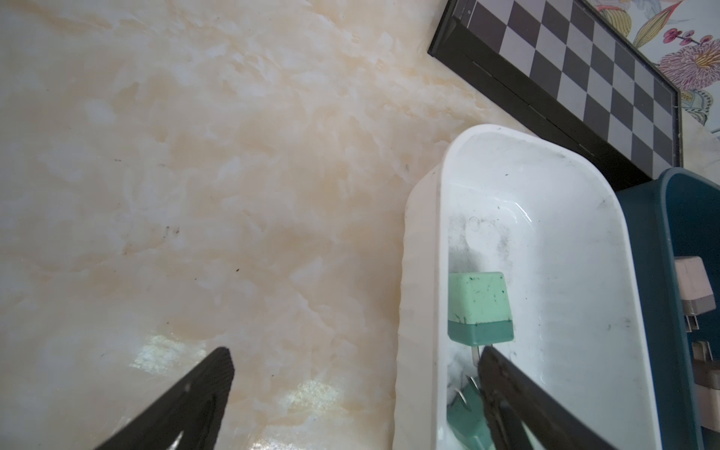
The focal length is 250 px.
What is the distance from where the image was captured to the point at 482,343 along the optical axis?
0.513ft

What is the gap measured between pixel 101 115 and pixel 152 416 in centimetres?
16.9

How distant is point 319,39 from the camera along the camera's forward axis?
208 millimetres

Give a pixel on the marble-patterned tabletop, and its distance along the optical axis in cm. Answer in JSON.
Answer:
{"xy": [195, 174], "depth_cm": 15.9}

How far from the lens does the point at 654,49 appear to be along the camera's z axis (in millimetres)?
376

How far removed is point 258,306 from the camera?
156 millimetres

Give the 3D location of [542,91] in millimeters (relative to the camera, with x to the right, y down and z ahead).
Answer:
(170, -110, 231)

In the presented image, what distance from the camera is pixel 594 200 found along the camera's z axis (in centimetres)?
18.8

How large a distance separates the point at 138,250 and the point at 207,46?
136 mm

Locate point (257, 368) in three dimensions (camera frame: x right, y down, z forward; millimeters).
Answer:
(-59, 83, 150)

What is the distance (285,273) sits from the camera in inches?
6.48

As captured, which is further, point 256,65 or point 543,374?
point 543,374

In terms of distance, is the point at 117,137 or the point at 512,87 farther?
the point at 512,87

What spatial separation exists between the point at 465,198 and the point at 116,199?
245 mm

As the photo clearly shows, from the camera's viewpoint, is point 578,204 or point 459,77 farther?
point 459,77

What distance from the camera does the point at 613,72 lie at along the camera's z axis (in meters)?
0.275

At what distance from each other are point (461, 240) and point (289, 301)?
143 mm

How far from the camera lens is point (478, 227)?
0.221 metres
